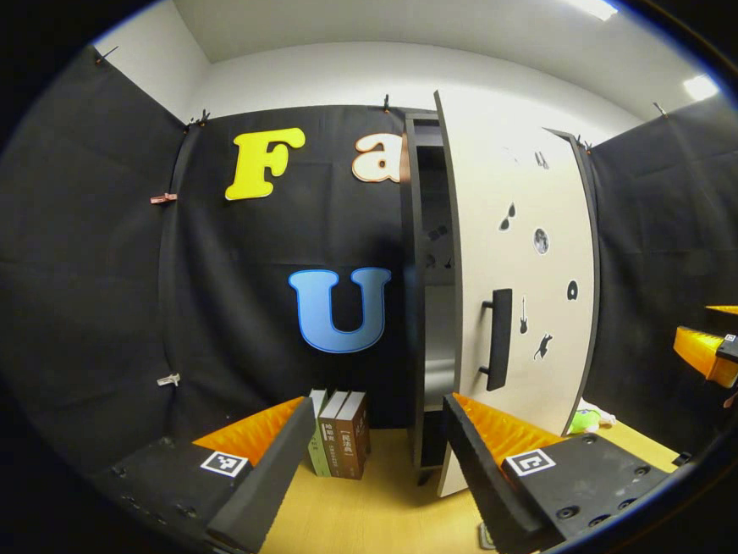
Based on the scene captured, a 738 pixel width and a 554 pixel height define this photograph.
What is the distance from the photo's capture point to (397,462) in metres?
0.63

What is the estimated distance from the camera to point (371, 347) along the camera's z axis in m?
0.88

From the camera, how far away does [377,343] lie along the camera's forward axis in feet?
2.90

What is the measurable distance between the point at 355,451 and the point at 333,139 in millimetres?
1128

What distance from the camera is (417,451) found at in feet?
1.54

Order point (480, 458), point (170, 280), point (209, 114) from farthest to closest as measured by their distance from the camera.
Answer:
point (209, 114)
point (170, 280)
point (480, 458)

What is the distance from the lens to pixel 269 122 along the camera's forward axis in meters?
0.86

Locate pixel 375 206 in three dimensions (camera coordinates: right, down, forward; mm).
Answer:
(21, -273, 893)

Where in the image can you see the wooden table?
(362,523)

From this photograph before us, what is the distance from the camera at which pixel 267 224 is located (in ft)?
2.81

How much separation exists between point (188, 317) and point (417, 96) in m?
1.34

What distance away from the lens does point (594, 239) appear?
0.40 m

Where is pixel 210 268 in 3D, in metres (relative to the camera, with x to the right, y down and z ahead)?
(-0.533, -0.028, 0.798)

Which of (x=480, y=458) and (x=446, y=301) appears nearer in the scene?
(x=480, y=458)

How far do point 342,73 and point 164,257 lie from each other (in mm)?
1149

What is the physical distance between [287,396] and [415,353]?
0.63m

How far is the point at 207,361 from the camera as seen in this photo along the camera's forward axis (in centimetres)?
79.7

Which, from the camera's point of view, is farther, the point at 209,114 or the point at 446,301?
the point at 209,114
